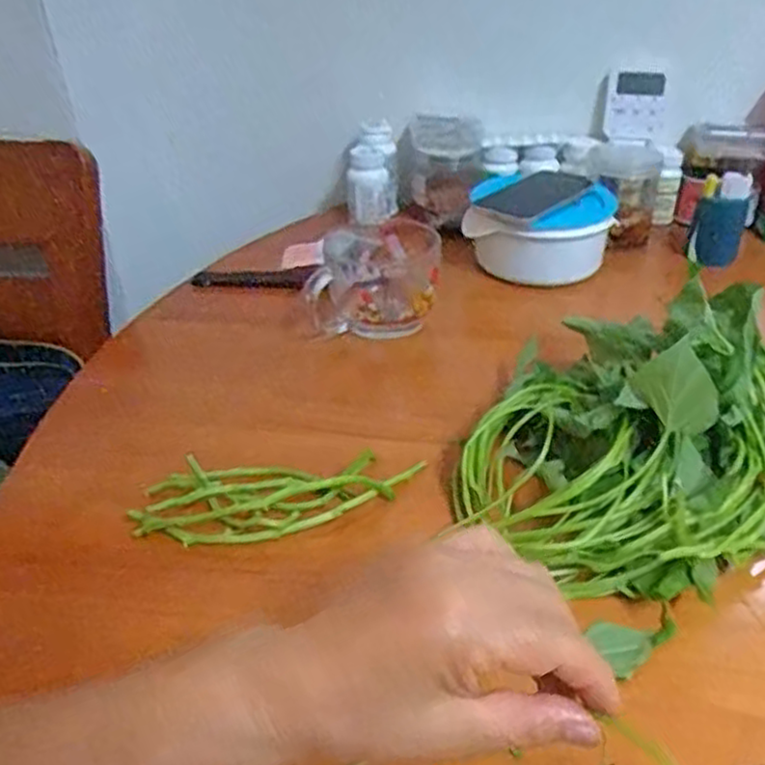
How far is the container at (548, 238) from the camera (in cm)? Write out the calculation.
Edges: (461, 225), (614, 224)
Physical size: about 17.2 cm
Size in the image = sqrt((614 - 461)^2 + (225 - 224)^2) = 153 px
Focal length: about 720 px
Depth = focal length * physical size / size in the image = 720 * 17.2 / 153 = 80.9 cm
